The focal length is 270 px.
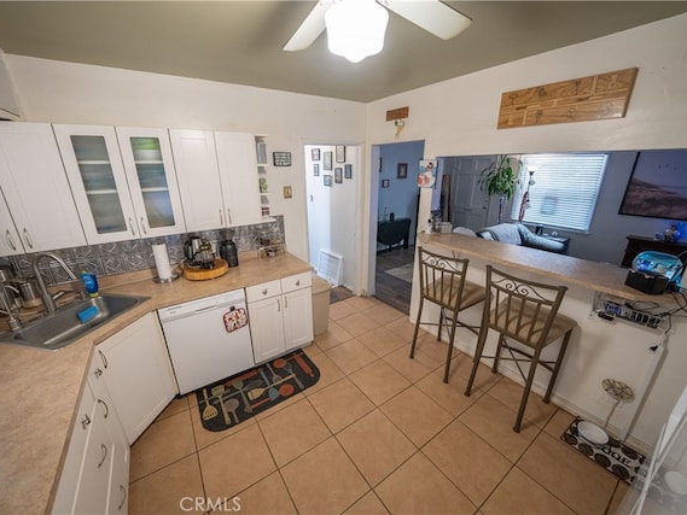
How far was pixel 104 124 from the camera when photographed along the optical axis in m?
1.91

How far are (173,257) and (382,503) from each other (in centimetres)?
233

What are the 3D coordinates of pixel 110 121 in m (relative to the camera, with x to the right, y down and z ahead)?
(-1.71, -1.00, 1.93)

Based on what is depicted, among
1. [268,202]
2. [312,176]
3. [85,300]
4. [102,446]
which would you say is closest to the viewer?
[102,446]

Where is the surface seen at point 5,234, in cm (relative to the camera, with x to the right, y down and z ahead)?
(-198, -13, 152)

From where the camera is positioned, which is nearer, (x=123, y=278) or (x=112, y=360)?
(x=112, y=360)

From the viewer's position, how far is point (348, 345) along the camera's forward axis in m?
2.79

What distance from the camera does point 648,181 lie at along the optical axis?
3.79 meters

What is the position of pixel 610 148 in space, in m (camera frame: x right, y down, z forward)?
(1.61, -0.65, 1.68)

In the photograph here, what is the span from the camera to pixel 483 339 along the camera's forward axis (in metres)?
2.01

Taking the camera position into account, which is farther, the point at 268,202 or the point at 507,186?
the point at 507,186

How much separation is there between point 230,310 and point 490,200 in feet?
16.9

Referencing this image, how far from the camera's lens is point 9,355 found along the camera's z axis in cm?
130

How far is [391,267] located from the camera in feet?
16.4

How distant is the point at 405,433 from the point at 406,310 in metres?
1.73

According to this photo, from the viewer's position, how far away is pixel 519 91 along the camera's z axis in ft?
6.50

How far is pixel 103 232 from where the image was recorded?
182 cm

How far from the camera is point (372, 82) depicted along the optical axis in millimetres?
2396

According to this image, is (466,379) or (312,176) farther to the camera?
(312,176)

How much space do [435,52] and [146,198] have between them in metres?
2.26

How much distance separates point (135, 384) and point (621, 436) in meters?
3.18

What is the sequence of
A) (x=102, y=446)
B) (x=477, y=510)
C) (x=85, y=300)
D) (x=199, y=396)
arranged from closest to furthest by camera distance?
(x=102, y=446), (x=477, y=510), (x=85, y=300), (x=199, y=396)

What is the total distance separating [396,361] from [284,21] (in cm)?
264
